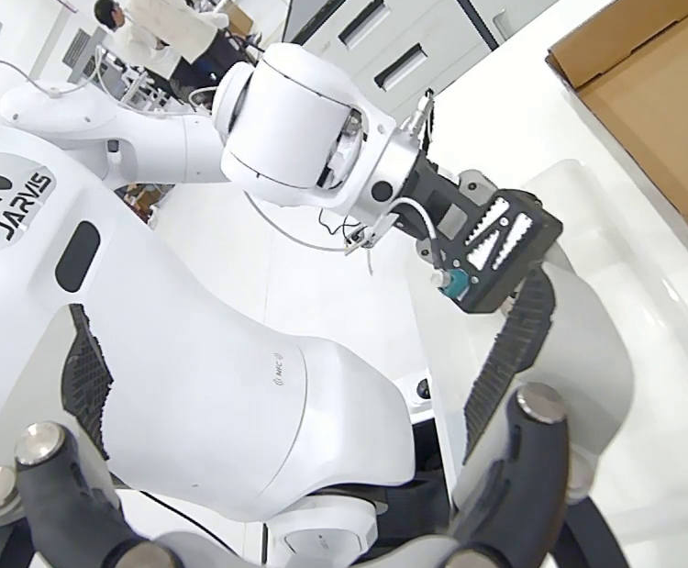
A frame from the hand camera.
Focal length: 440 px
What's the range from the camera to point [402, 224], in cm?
33.0cm
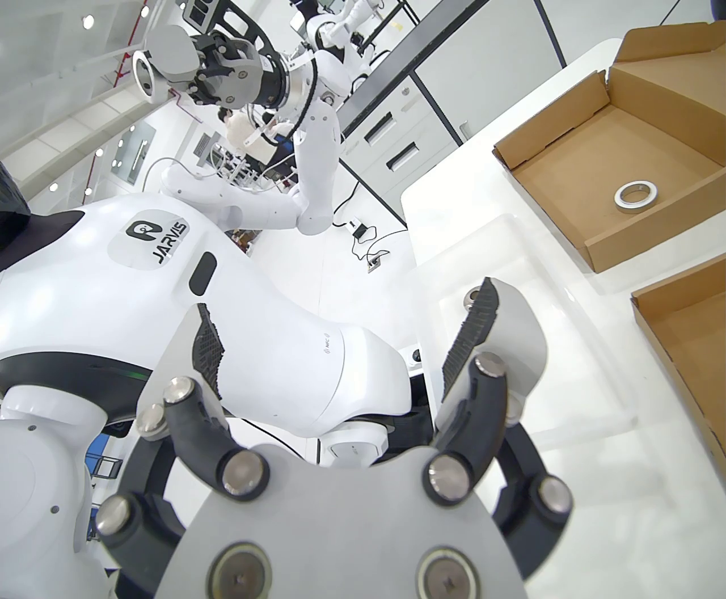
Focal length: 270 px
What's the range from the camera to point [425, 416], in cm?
52.7cm
